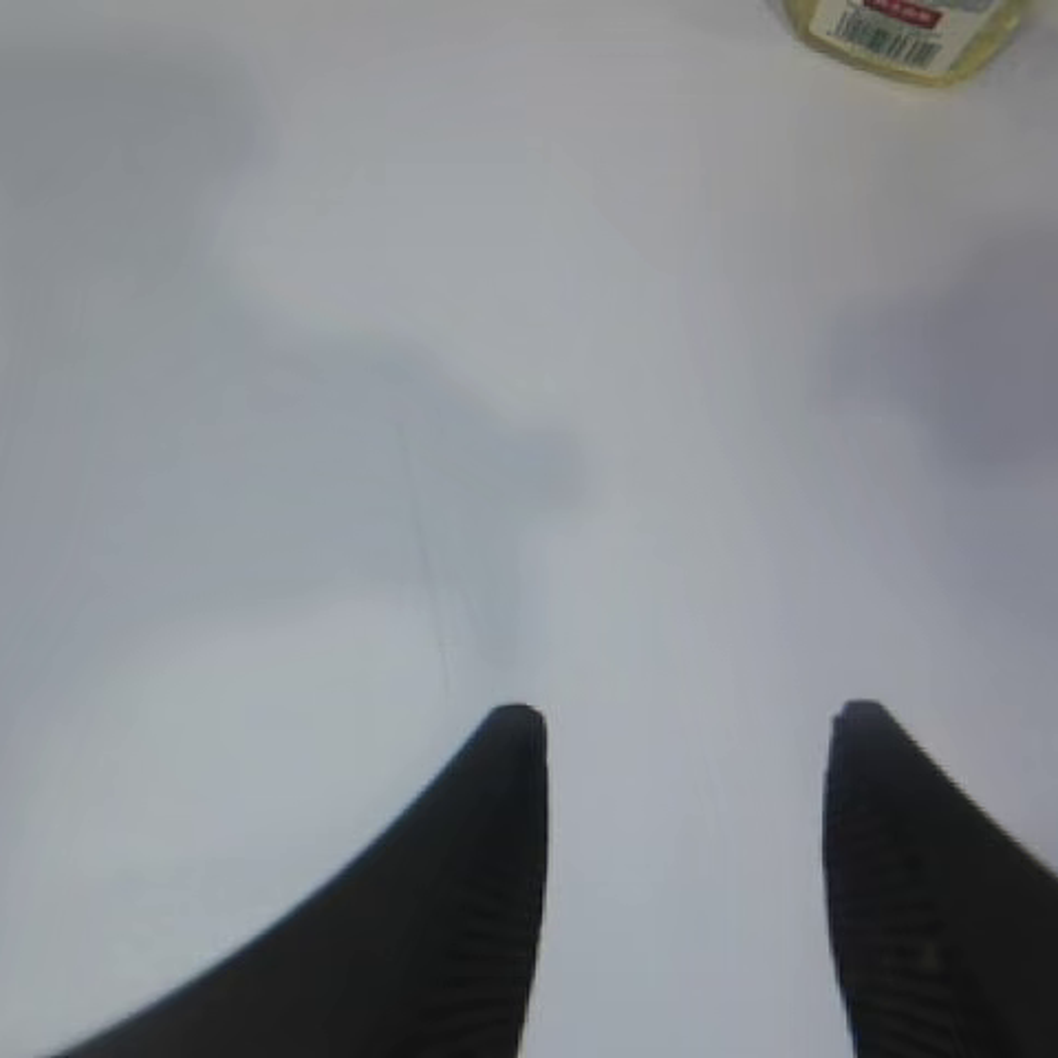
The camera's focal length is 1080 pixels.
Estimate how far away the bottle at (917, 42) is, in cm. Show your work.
Actual size: about 5.0 cm
Endpoints: (807, 42), (1003, 42)
Size in the image = 1003 - 807 = 196 px
Depth = focal length * actual size / size in the image = 1080 * 5.0 / 196 = 27.6 cm
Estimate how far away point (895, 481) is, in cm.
28.9
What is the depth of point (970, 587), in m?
0.290
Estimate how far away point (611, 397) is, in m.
0.285
